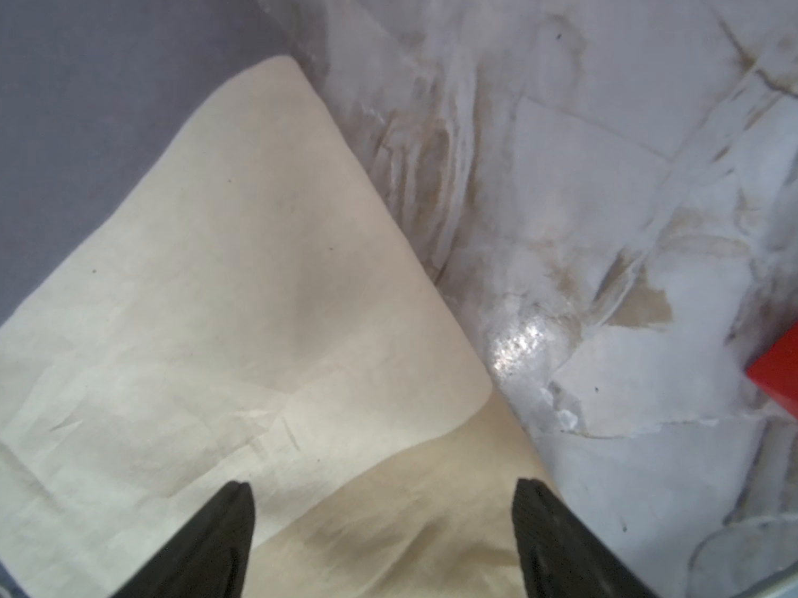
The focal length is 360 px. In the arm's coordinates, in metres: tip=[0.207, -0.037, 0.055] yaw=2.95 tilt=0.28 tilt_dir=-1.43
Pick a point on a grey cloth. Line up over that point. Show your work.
Grey cloth: at (8, 126)
Where the gripper would land: (397, 427)
Gap right in the picture ≈ -0.122 m
Gap up in the picture ≈ 0.094 m
Picture right, in the arm's axes = (cos(yaw), sin(yaw)) = (cos(2.95), sin(2.95)) = (-0.982, 0.190)
Picture up, in the arm's axes = (-sin(yaw), cos(yaw)) = (-0.190, -0.982)
Move = gap right × picture right + gap up × picture up = -0.122 × (-0.982, 0.190) + 0.094 × (-0.190, -0.982) = (0.102, -0.115) m
Goal = tip + move = (0.207, -0.037) + (0.102, -0.115) = (0.309, -0.152) m
Length of the move = √(0.102² + (-0.115)²) = 0.154 m
Already lined up (within 0.02 m)? 0.154 ≥ 0.02, so no
